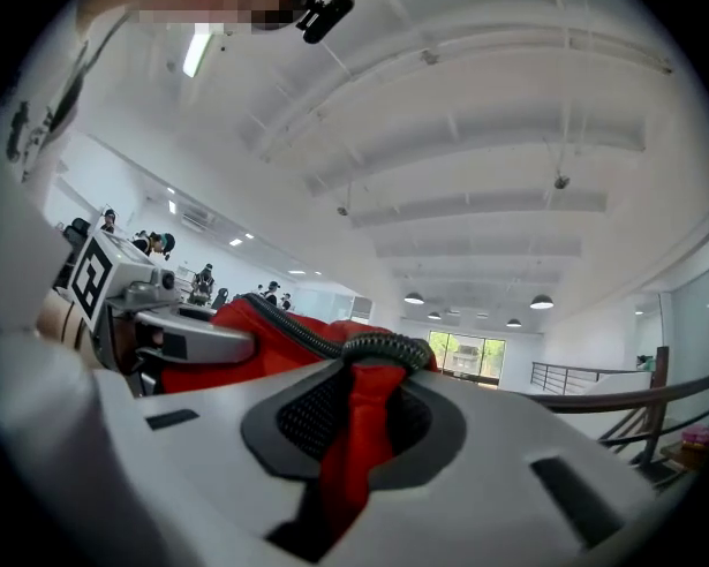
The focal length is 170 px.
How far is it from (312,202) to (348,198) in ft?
2.92

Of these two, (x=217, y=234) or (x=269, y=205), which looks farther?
(x=217, y=234)

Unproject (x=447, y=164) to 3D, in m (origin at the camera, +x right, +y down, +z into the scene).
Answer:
(1.488, -1.893, 2.229)

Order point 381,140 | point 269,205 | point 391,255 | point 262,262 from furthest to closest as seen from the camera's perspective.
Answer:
point 262,262 → point 391,255 → point 269,205 → point 381,140

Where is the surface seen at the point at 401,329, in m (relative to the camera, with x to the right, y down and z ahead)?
(2.257, 2.193, 8.067)

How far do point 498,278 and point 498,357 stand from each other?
12.254 feet

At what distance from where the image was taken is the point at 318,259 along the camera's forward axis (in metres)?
4.30

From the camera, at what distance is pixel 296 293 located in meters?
8.65

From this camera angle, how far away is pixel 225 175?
2325 mm

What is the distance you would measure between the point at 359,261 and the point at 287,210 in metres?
2.62

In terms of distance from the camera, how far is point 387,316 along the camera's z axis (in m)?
7.28

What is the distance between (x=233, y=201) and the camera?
257.6 cm

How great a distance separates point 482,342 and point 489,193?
631.0cm

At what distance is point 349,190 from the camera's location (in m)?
3.27

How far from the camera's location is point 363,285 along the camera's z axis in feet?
18.69

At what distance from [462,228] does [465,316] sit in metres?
3.97

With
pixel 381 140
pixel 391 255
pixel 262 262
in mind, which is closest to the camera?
pixel 381 140

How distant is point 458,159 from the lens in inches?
81.60

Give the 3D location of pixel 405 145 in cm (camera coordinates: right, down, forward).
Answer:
(76.0, -206.3, 212.9)

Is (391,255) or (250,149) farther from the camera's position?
(391,255)

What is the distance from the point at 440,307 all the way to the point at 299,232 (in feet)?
19.76

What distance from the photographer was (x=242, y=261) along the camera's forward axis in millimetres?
7163

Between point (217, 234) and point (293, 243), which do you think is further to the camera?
point (217, 234)
